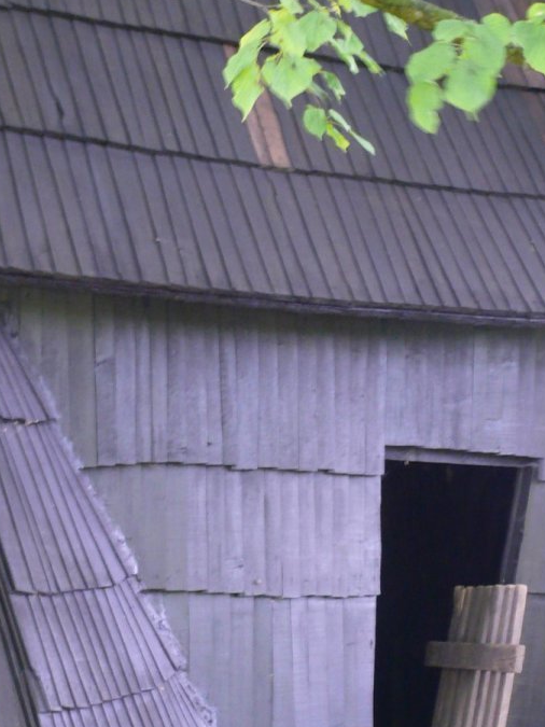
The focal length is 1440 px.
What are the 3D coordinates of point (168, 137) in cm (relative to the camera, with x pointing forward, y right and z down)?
(488, -35, -77)

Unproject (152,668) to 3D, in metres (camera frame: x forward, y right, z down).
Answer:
(4.47, -0.37, 0.95)

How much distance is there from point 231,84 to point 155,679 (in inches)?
72.2

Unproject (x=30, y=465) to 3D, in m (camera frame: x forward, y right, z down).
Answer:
(4.35, -0.73, 0.31)

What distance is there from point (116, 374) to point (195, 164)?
77 centimetres

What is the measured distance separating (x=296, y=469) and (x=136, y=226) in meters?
1.07

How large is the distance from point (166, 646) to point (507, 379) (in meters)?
1.72

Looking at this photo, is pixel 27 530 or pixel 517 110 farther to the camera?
pixel 517 110

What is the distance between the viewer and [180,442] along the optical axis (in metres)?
4.83

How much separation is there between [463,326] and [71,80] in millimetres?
1704

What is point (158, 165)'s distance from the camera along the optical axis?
4.82 m

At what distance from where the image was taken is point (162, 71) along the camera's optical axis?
5.04 meters

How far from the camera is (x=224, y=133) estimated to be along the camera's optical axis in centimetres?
501

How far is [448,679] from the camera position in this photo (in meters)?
5.79

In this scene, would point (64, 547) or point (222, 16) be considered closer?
point (64, 547)

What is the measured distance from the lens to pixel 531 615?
5.59 meters

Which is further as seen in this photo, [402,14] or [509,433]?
[509,433]

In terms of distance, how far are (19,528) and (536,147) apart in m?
2.63

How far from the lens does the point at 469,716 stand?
5578 millimetres

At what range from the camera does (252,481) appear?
4987 mm

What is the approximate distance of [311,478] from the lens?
16.8ft
